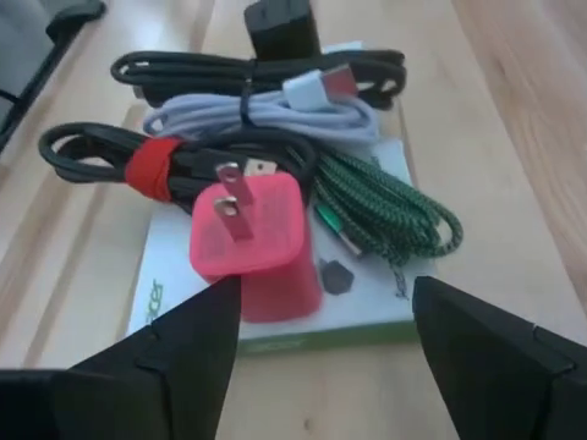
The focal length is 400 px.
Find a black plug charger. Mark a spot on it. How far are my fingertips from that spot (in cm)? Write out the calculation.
Where the fingertips would meet: at (330, 290), depth ≈ 10.9 cm
Black plug charger: at (280, 18), depth ≈ 18.6 cm
Ahead = object depth - fingertip depth = 18.6 - 10.9 = 7.7 cm
Right of the fingertips ≈ -1.6 cm
Down from the fingertips ≈ -11.4 cm
Distance = √(ahead² + right² + down²) = √(7.7² + (-1.6)² + (-11.4)²) = 13.8 cm
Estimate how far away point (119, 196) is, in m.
0.22
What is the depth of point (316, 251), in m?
0.15
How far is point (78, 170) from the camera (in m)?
0.18
